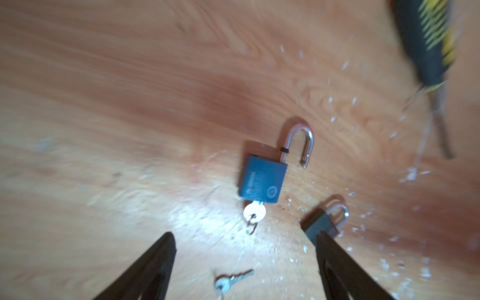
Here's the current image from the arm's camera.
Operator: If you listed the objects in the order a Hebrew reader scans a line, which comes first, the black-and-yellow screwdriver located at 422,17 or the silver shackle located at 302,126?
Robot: the black-and-yellow screwdriver
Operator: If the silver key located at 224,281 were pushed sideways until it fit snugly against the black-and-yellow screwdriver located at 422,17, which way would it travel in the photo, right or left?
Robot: right
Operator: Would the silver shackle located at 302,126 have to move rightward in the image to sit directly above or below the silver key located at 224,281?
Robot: no
